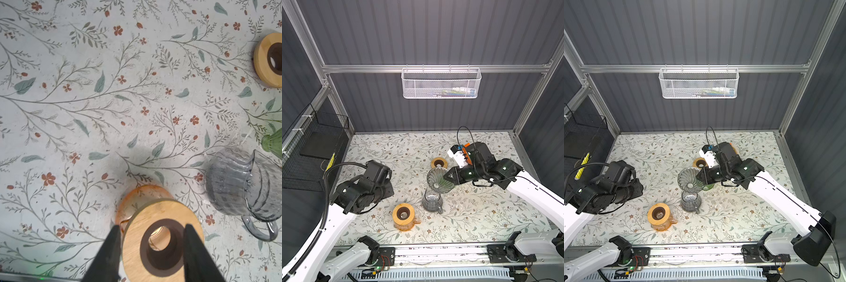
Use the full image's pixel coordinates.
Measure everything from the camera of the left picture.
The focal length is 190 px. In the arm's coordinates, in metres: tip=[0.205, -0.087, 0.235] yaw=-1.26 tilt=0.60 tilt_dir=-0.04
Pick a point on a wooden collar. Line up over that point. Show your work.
Wooden collar: at (162, 246)
Where the gripper would land: (118, 173)
Error right in the image ≈ 0.050 m
Error up in the image ≈ -0.075 m
Image right, in the arm's axes = (cos(yaw), sin(yaw)) = (cos(-1.26), sin(-1.26)) = (0.306, -0.952)
Image up, in the arm's axes = (-sin(yaw), cos(yaw)) = (0.952, 0.306)
Move = error right × image right + error up × image up = 0.050 × (0.306, -0.952) + (-0.075) × (0.952, 0.306) = (-0.056, -0.071) m
Target = tip + move = (0.205, -0.087) + (-0.056, -0.071) = (0.149, -0.158) m
Distance to move = √((-0.056)² + (-0.071)²) = 0.090 m
Lined up to begin with (within 0.02 m)? 0.090 ≥ 0.02, so no
